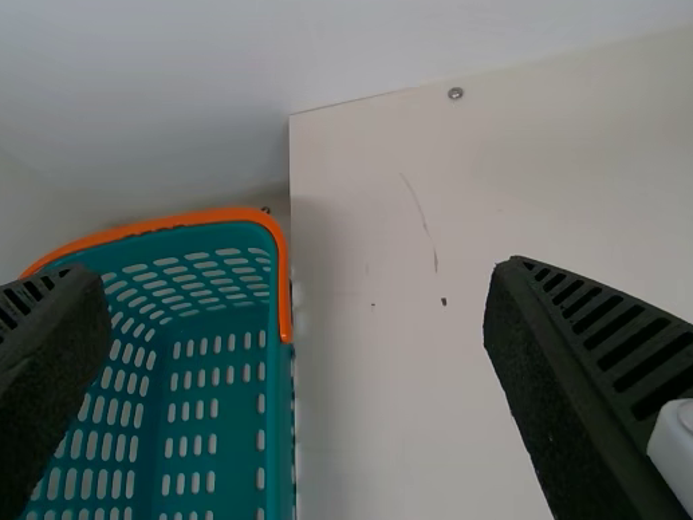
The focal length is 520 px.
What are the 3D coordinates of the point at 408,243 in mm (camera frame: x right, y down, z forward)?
(55, -15, 469)

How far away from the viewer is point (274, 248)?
0.429 metres

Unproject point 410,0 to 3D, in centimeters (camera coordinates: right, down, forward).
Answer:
(5.4, -21.8, 42.8)

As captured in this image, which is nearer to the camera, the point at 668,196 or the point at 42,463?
the point at 42,463

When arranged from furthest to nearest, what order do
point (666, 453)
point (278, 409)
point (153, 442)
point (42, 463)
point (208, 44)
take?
point (153, 442) > point (208, 44) > point (278, 409) > point (42, 463) > point (666, 453)

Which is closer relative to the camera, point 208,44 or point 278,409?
point 278,409

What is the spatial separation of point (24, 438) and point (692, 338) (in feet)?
0.353

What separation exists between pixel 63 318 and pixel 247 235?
388mm

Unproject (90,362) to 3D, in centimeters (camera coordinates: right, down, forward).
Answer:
(-5.3, 2.1, 10.7)

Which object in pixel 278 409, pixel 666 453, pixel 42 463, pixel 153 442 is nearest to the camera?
pixel 666 453

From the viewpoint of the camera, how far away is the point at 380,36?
461 mm

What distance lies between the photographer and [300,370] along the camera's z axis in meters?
0.448

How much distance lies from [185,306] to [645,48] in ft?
1.805

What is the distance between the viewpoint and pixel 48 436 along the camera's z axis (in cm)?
9.1

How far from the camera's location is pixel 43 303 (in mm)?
97

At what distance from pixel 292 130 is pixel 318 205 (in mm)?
100

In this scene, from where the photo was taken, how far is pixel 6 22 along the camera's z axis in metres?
0.424

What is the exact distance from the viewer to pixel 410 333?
0.437 m

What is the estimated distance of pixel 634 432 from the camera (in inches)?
2.84

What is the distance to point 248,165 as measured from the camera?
626 millimetres

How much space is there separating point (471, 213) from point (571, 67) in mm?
183

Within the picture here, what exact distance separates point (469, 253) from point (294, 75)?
0.782 feet

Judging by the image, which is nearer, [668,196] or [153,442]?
[668,196]
